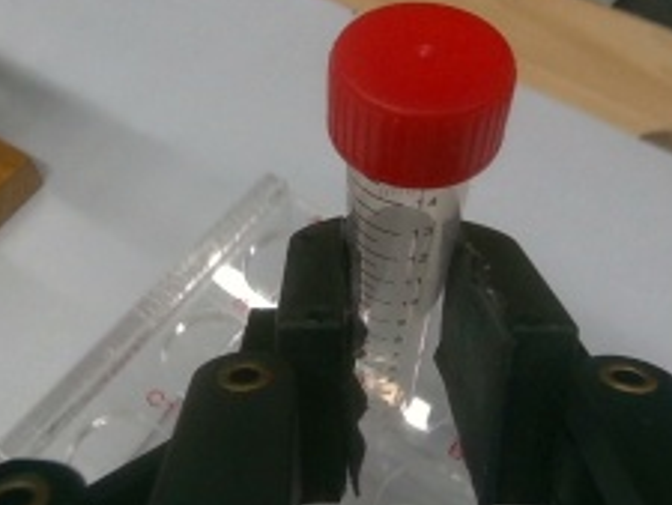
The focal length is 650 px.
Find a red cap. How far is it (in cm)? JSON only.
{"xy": [419, 55], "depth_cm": 5.8}
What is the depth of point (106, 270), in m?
0.21
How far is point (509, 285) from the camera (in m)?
0.08
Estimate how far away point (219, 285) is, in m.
0.13
